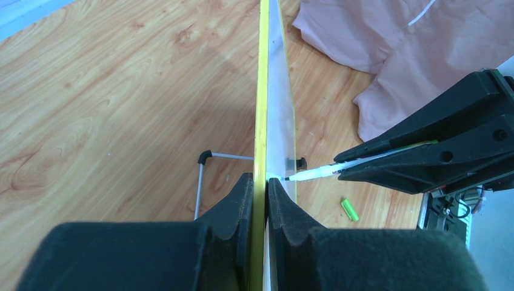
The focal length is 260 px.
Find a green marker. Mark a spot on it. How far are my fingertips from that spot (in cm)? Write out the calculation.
Where the fingertips would meet: pixel (260, 180), depth ≈ 14.9 cm
Green marker: pixel (350, 211), depth ≈ 44.2 cm
Forward = object depth − fingertip depth = 44.2 − 14.9 = 29.3 cm
Right of the fingertips ≈ 15.1 cm
Down from the fingertips ≈ 9.0 cm
Distance = √(forward² + right² + down²) = √(29.3² + 15.1² + 9.0²) = 34.2 cm
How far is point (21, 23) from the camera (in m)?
0.358
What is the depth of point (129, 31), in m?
0.415
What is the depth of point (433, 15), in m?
0.451
